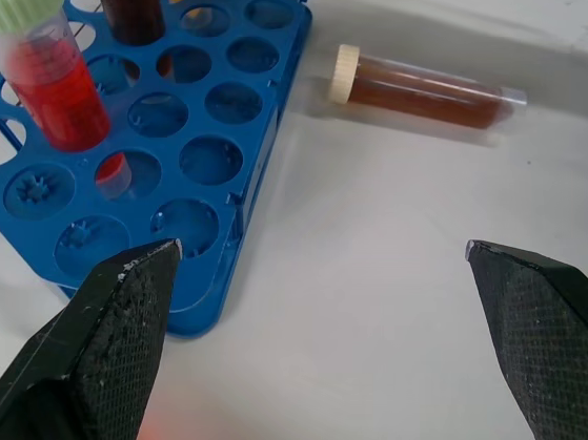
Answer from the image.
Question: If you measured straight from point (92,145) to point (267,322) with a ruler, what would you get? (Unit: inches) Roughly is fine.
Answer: approx. 4 inches

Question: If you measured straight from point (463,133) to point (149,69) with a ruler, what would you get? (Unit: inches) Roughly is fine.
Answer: approx. 7 inches

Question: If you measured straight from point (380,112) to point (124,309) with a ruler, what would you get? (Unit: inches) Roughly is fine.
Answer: approx. 9 inches

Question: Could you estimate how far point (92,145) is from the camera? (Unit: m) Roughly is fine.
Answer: approx. 0.18 meters

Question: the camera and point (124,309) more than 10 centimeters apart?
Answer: no

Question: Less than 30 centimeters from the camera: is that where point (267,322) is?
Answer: yes

